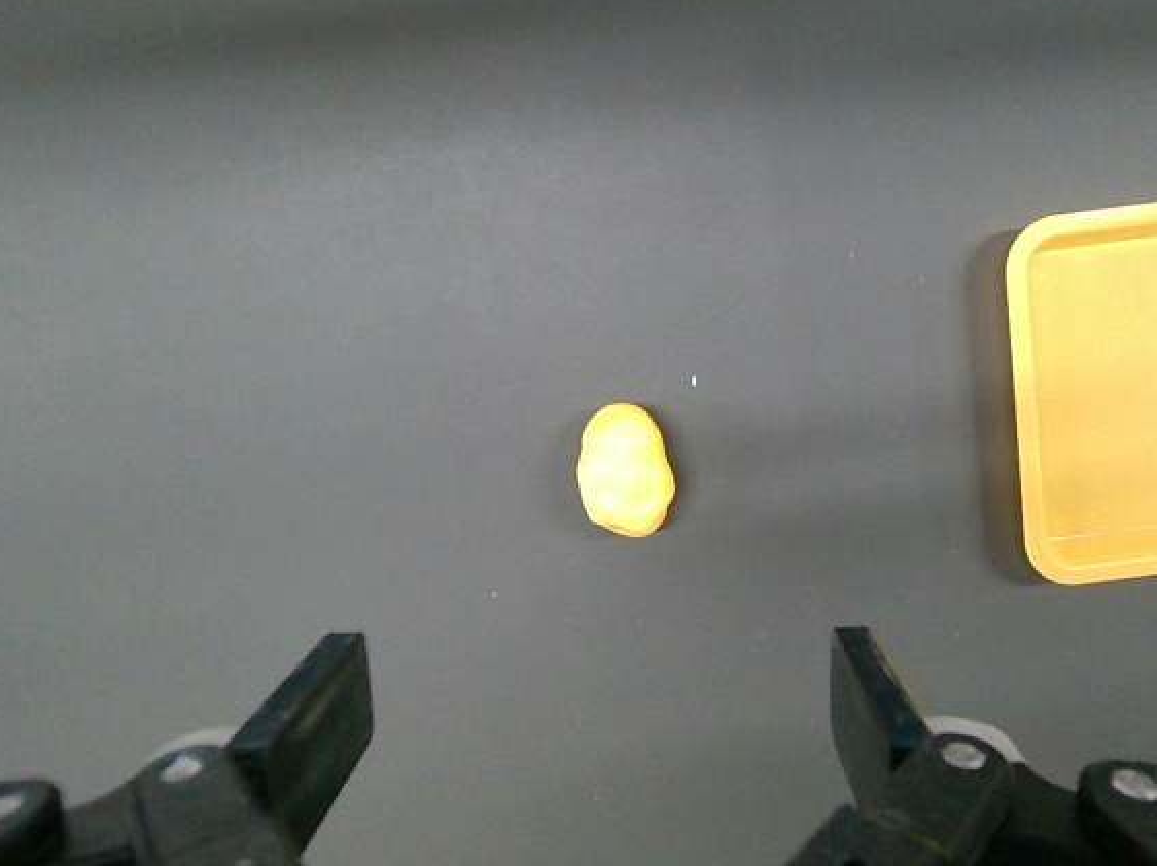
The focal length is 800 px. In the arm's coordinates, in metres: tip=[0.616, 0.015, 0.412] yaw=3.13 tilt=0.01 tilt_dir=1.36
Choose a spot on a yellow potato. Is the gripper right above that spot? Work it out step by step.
Yellow potato: at (626, 480)
Spot straight below the gripper: (639, 416)
Offset right in the image ~ -0.010 m
Offset up in the image ~ -0.041 m
Image right, in the arm's axes = (cos(yaw), sin(yaw)) = (cos(3.13), sin(3.13)) = (-1.000, 0.012)
Image up, in the arm's axes = (-sin(yaw), cos(yaw)) = (-0.012, -1.000)
Move = offset right * image right + offset up * image up = -0.010 * (-1.000, 0.012) + (-0.041) * (-0.012, -1.000) = (0.010, 0.041) m
New position = tip + move = (0.616, 0.015) + (0.010, 0.041) = (0.626, 0.056) m
Length of the move = sqrt(0.010**2 + 0.041**2) = 0.042 m
Lined up (within 0.02 m)? 0.042 >= 0.02, so no
